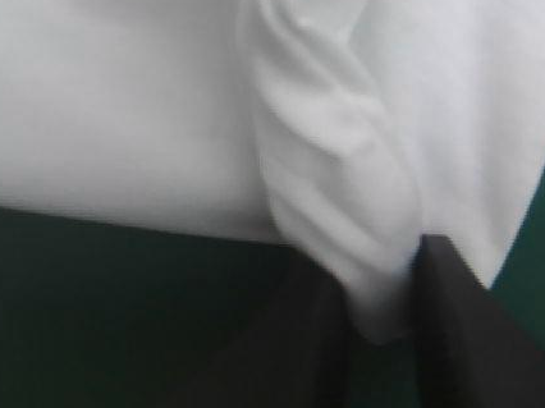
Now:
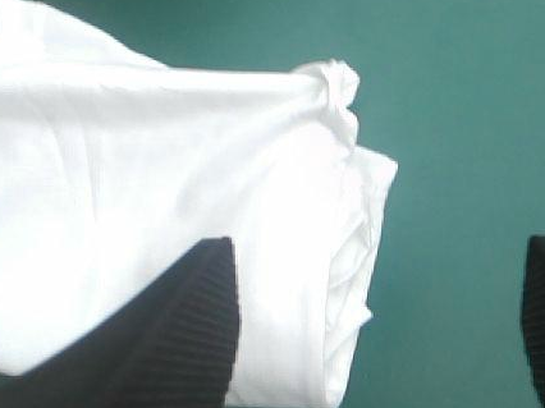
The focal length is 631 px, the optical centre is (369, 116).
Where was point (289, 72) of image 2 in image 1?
out of view
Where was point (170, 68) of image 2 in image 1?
out of view
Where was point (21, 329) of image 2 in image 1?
out of view
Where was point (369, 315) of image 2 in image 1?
out of view
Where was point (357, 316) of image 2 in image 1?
out of view
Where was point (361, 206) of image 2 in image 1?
out of view
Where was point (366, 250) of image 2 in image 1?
out of view
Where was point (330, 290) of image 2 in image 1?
out of view
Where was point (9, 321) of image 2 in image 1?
out of view
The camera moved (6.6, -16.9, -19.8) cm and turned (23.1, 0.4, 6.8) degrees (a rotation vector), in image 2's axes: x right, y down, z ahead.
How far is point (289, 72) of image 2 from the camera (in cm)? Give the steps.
In image 1: out of view, so can't triangulate
Depth by eye ≈ 35.7 cm
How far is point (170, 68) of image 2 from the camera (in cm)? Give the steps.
In image 1: out of view, so can't triangulate
Depth by eye ≈ 35.3 cm
